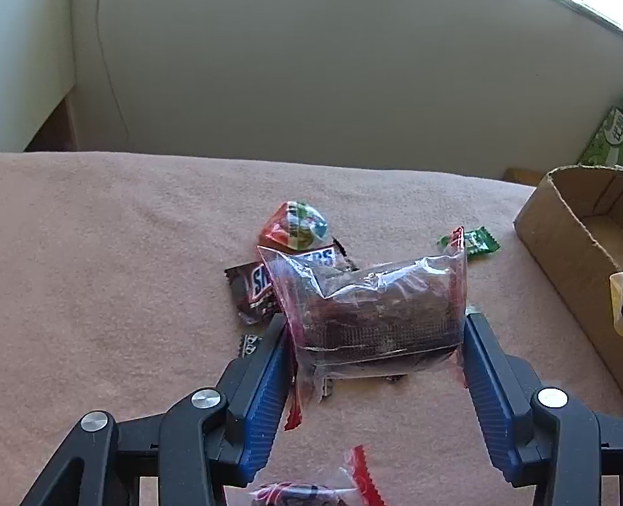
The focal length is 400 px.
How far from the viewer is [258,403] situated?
0.271ft

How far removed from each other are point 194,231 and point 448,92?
0.62 metres

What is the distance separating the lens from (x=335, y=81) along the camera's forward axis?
653mm

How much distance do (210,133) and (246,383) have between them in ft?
2.27

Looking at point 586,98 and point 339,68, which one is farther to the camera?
point 586,98

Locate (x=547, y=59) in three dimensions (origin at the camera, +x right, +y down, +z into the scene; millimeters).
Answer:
(468, -393, 623)

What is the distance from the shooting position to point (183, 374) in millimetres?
194

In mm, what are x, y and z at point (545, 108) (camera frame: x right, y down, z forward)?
(511, -319, 719)

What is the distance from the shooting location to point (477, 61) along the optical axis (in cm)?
63.2

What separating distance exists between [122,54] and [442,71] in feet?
1.92

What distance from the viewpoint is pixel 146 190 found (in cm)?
27.4

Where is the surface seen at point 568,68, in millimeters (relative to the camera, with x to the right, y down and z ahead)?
(534, -391, 637)

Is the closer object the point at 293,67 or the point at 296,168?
the point at 296,168

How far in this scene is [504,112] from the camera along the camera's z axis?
0.73m

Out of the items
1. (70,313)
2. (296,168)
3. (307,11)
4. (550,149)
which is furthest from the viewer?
(550,149)

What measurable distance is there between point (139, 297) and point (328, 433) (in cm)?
13.0

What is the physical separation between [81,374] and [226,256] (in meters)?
0.12

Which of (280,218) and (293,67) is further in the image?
(293,67)

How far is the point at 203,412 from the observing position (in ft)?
0.26

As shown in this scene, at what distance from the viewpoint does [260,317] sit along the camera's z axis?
0.701 ft

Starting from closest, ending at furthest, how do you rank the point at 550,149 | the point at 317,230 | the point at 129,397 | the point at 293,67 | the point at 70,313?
the point at 129,397 < the point at 70,313 < the point at 317,230 < the point at 293,67 < the point at 550,149

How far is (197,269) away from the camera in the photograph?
9.42 inches

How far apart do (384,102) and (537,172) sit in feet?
1.56
